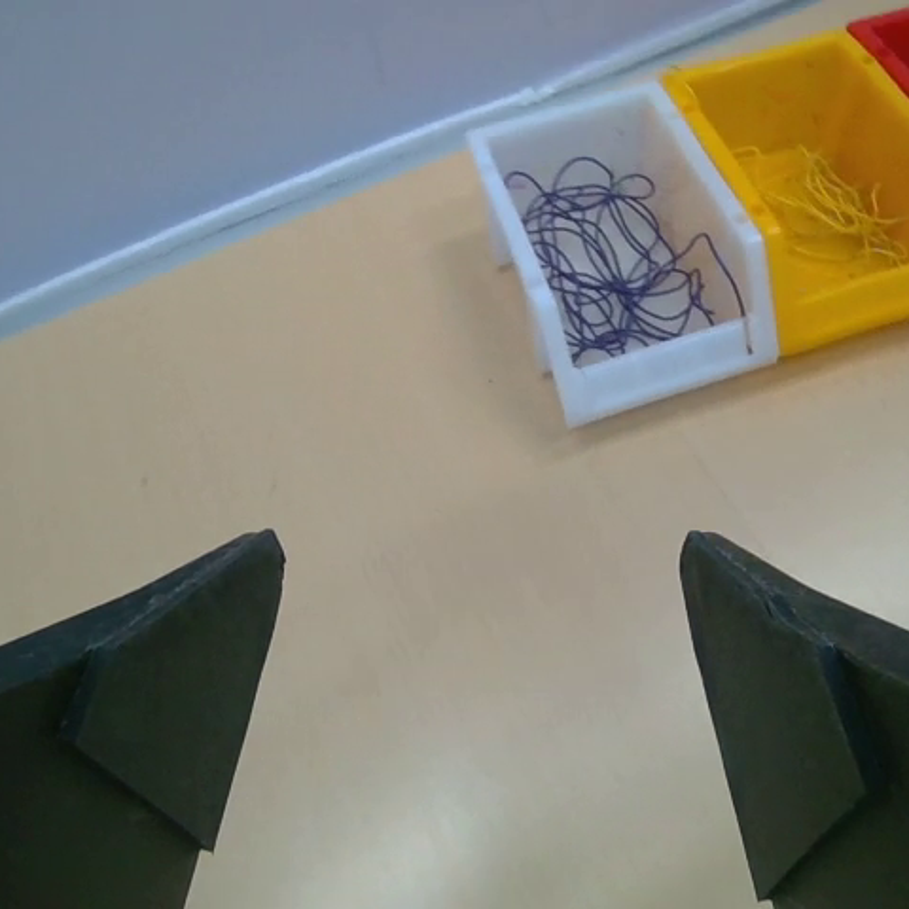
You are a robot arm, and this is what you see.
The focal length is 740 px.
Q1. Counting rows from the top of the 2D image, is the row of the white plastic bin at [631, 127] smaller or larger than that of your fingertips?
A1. smaller

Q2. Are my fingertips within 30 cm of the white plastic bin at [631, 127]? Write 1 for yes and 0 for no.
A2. 0

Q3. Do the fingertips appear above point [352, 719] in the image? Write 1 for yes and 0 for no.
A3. 1

